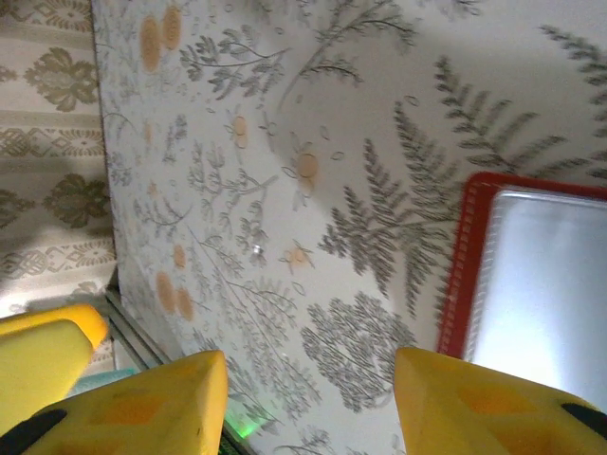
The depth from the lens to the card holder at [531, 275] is 10.5 centimeters.
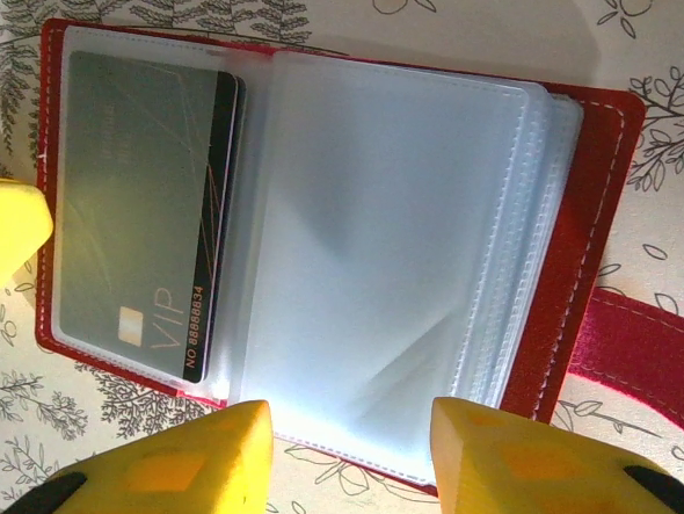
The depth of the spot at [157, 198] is 12.3 centimeters.
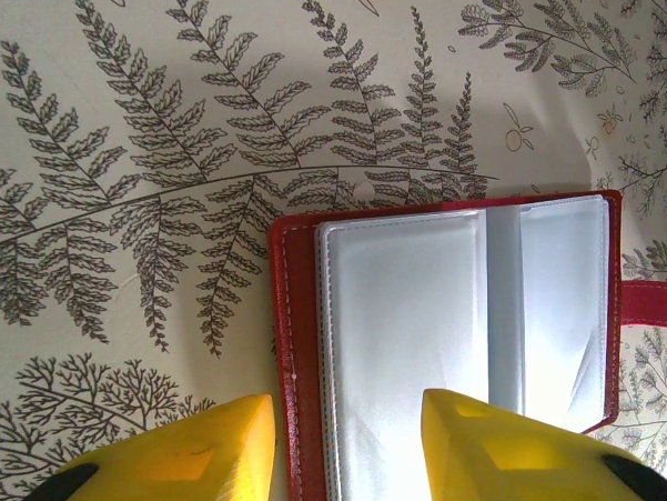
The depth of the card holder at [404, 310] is 12.0 centimeters.
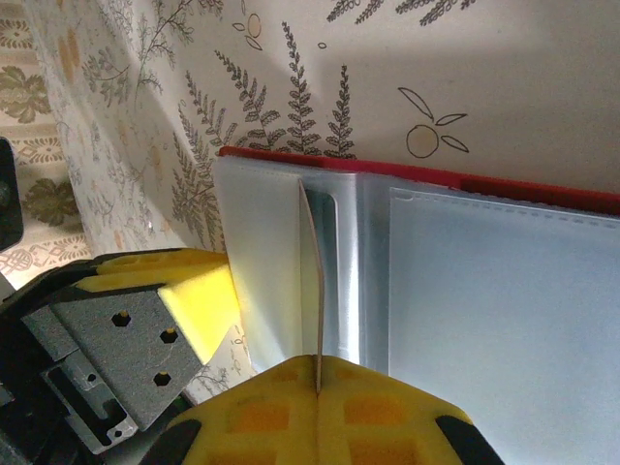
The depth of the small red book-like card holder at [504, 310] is 8.0 centimeters.
